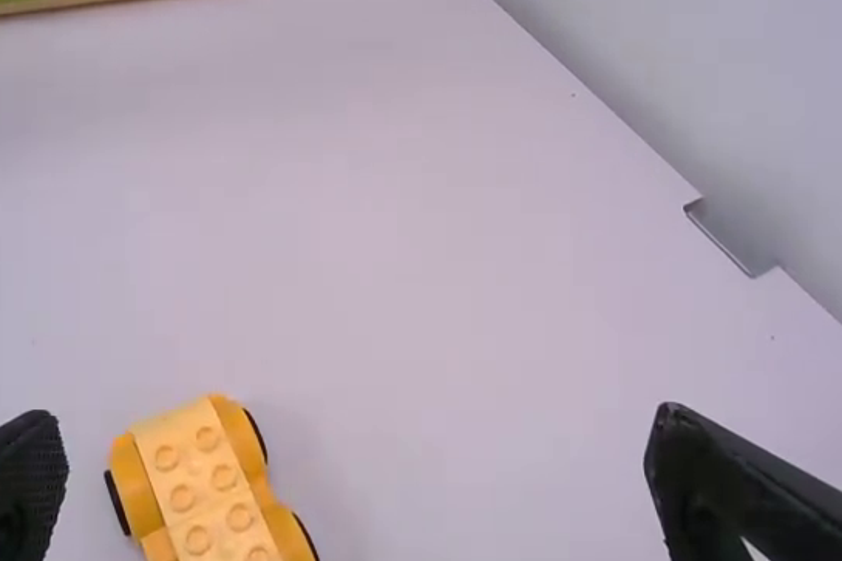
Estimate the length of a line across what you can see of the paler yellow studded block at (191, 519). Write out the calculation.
Real size ≈ 5.1 cm
Endpoints: (141, 544), (267, 483)
Size in the image = √((267 − 141)² + (544 − 483)²) = 140 px
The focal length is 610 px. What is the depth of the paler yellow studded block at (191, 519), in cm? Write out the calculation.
Distance = focal length × real size ÷ size in the image = 610 × 5.1 ÷ 140 = 22.2 cm
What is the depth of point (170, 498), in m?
0.217
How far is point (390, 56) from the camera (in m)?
0.476
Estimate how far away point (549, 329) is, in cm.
34.1
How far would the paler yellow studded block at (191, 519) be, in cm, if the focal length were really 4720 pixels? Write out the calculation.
Distance = focal length × real size ÷ size in the image = 4720 × 5.1 ÷ 140 = 171.9 cm
